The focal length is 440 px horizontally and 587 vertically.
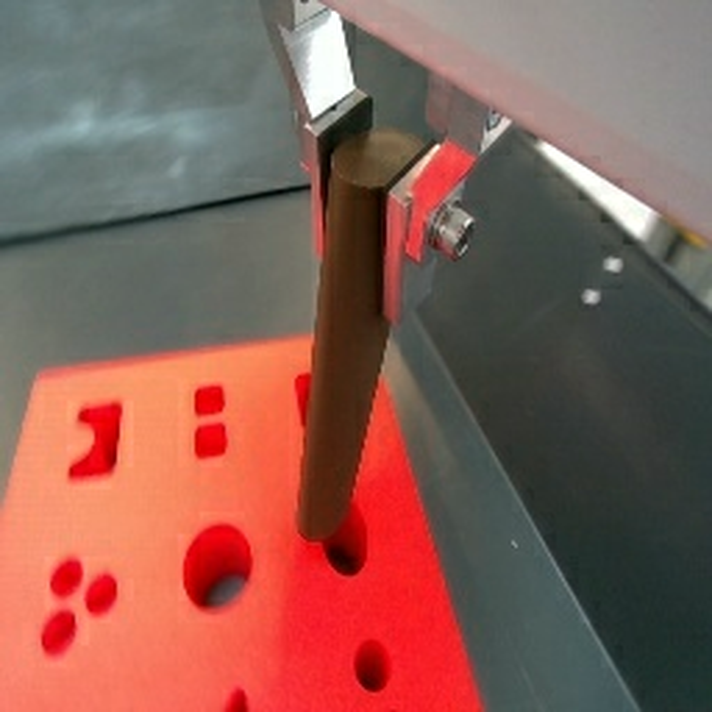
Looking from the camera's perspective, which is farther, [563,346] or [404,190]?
[563,346]

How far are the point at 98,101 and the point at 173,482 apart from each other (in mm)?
358

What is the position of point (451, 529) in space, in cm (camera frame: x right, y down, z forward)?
(7.3, 9.2, 30.5)

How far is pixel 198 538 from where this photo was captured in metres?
0.237

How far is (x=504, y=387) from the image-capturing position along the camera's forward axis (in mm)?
335

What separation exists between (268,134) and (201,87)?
81 millimetres

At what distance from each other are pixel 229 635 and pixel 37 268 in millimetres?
355

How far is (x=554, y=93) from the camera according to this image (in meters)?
0.066

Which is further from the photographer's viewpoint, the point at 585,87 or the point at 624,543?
the point at 624,543

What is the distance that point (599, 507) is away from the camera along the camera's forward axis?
273mm

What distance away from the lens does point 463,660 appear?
0.702ft

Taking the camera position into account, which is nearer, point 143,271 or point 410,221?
point 410,221

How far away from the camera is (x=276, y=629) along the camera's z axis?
0.214 m

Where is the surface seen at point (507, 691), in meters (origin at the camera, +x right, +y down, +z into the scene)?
(0.094, 0.148, 0.253)

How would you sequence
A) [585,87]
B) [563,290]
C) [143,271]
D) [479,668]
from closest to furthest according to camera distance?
1. [585,87]
2. [479,668]
3. [563,290]
4. [143,271]

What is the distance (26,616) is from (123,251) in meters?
0.297

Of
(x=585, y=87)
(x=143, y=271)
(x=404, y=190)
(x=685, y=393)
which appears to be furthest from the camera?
(x=143, y=271)

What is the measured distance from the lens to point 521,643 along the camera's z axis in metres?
0.268

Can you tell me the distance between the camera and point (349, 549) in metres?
0.274

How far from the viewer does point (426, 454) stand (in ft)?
1.110

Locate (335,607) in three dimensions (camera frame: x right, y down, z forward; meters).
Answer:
(-0.007, 0.097, 0.222)

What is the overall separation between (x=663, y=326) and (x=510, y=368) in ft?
0.348

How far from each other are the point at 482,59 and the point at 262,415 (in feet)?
0.770
